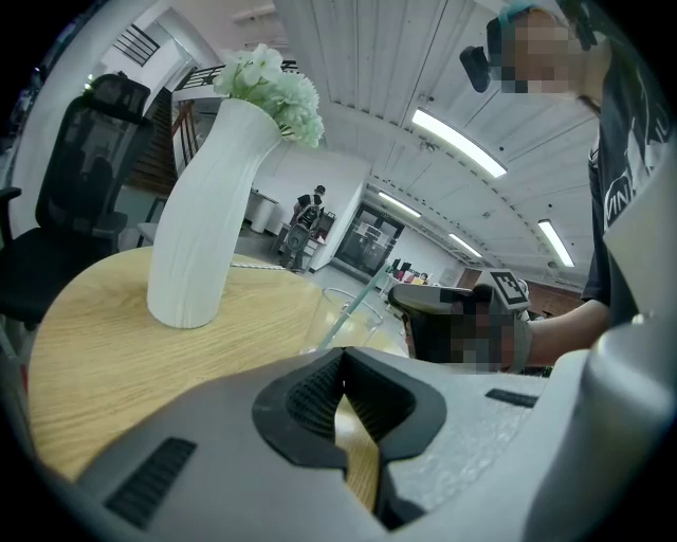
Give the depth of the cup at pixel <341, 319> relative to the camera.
6.5 inches
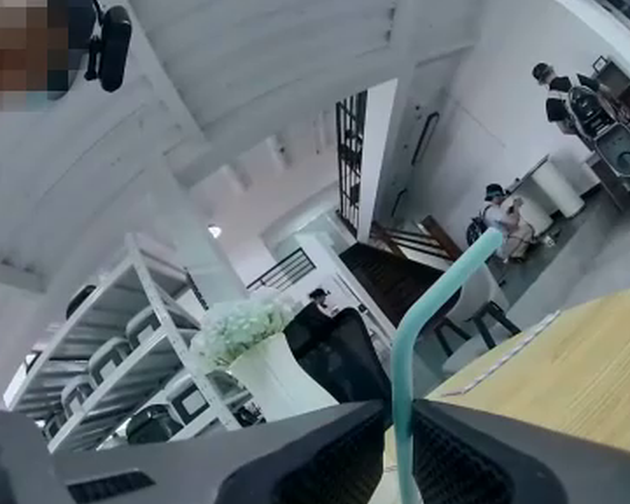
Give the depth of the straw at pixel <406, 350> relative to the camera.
3.9 inches
